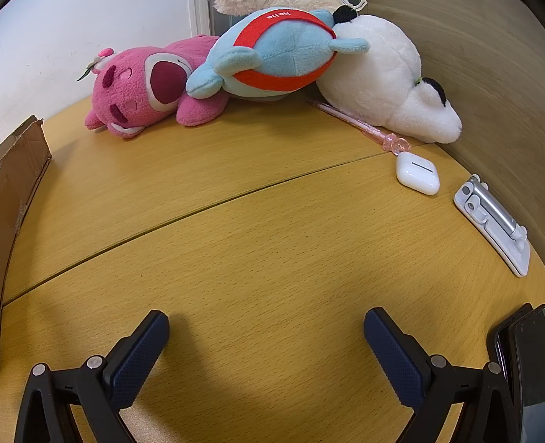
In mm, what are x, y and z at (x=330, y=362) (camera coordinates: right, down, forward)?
(29, 68, 98)

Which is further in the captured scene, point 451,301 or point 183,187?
point 183,187

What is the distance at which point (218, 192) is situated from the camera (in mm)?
176

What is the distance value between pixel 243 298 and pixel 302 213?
0.237ft

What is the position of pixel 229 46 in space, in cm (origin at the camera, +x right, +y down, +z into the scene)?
(-3.5, -15.2, 15.9)

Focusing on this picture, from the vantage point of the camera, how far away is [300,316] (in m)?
0.11

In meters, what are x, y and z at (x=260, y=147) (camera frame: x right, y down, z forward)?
(-0.011, -0.071, 0.219)

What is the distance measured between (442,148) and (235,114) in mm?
282

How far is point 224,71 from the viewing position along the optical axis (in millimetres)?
163

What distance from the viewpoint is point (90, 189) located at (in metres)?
0.19

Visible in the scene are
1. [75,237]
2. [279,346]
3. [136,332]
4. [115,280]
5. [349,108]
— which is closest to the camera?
[136,332]

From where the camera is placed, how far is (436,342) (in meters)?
0.10

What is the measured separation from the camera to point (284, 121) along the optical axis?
0.852ft

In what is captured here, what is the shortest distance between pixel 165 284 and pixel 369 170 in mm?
188

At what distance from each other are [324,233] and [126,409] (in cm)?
16.0

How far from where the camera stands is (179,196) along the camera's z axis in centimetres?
17.3

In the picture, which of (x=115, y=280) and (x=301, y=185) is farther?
(x=301, y=185)

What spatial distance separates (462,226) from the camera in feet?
0.52

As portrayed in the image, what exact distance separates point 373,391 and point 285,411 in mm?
45

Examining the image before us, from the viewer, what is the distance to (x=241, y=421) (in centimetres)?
7.8

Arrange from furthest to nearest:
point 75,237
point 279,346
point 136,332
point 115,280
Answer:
1. point 75,237
2. point 115,280
3. point 279,346
4. point 136,332

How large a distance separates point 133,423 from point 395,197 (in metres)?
0.24

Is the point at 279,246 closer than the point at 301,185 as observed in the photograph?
Yes
